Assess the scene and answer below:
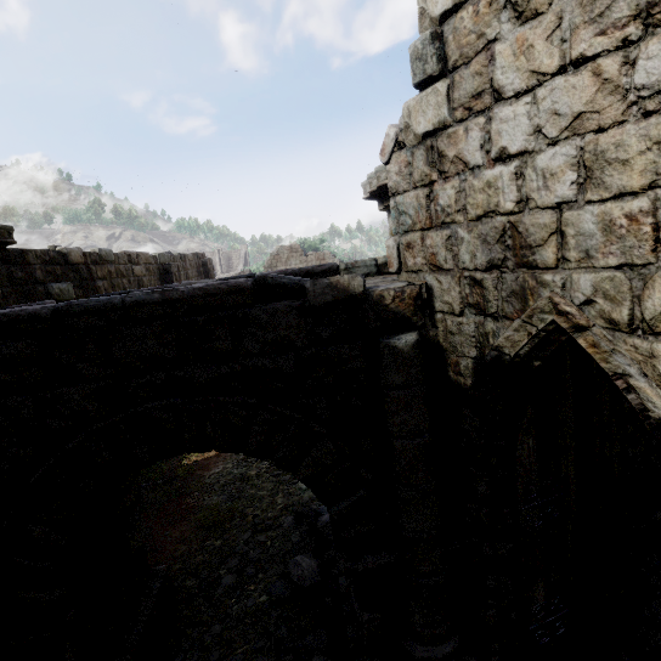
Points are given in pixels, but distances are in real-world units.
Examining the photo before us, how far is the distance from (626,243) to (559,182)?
0.59 metres

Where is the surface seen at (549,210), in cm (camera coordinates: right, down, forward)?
(153, -84, 264)

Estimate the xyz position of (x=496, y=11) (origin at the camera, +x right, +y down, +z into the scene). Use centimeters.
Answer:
(119, -230, 265)

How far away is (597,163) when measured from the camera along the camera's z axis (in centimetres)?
230

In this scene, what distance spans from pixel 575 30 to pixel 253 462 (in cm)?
1131

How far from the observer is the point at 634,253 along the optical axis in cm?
224

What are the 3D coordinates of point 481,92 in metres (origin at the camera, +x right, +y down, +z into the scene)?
(1.18, -1.85, 2.91)

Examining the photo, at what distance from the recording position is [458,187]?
332 cm

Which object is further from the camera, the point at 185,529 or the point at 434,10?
the point at 185,529

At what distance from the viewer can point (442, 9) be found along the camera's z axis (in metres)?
2.98

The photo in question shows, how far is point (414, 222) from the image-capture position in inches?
155

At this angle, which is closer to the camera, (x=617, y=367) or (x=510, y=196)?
(x=617, y=367)

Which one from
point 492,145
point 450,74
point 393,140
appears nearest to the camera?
point 492,145

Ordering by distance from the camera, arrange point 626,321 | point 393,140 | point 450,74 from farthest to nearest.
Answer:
1. point 393,140
2. point 450,74
3. point 626,321

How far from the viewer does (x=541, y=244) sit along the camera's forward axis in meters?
2.75

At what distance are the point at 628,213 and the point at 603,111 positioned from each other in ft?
2.06

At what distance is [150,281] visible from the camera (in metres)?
13.8

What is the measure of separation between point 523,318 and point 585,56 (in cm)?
172

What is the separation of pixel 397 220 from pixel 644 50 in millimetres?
2413

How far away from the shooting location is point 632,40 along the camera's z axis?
2009mm

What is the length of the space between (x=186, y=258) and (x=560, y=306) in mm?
17753

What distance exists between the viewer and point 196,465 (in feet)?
38.9

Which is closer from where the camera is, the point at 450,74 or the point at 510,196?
the point at 510,196
